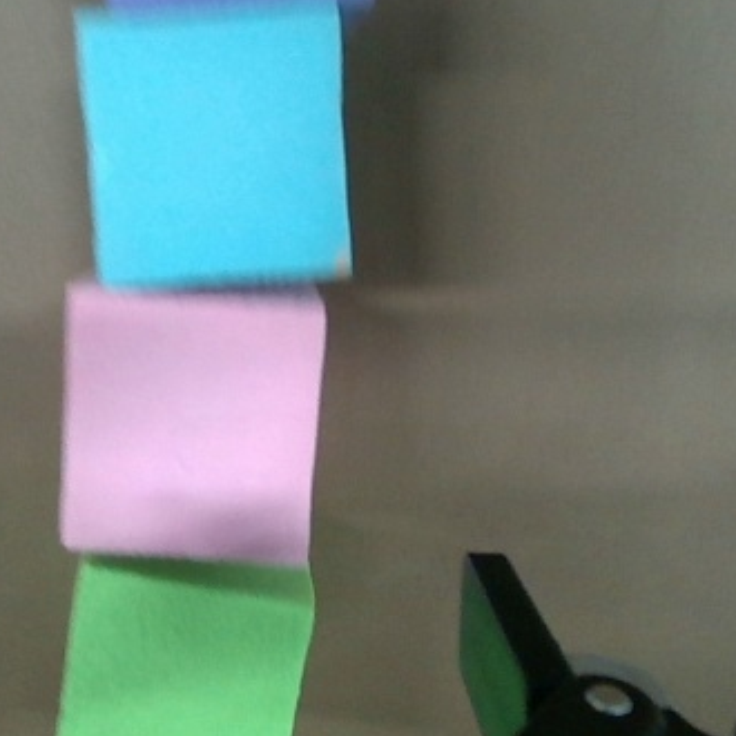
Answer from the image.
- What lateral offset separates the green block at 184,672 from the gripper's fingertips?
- About 1 cm to the left.
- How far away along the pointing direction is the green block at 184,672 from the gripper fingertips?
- Estimated 4 cm.
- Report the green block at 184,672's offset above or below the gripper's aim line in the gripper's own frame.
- Nudge it 4 cm down.
